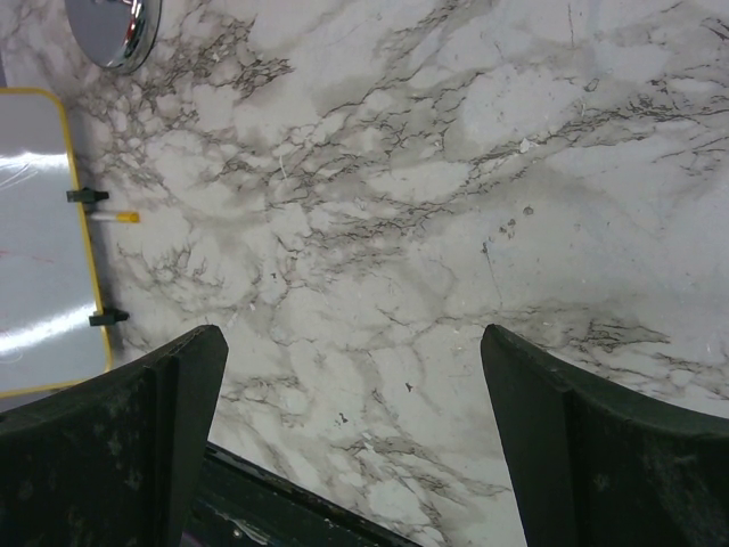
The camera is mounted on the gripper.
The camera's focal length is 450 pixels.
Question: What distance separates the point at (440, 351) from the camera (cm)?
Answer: 31.7 centimetres.

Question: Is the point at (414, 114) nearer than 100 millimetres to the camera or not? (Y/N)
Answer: N.

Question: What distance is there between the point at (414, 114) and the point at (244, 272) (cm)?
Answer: 21.9 centimetres.

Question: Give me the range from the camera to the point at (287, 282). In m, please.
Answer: 0.389 metres.

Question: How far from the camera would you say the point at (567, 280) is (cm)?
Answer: 25.9 centimetres.

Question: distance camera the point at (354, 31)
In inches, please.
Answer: 12.0 inches.

